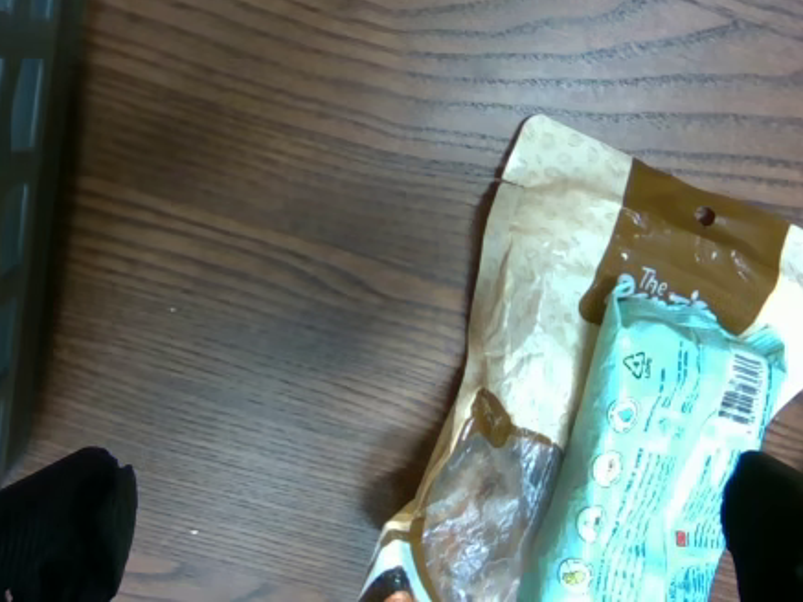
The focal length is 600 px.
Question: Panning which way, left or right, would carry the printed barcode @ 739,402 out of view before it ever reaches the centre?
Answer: left

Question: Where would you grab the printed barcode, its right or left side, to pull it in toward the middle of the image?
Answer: left

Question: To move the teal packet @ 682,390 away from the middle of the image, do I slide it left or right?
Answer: right

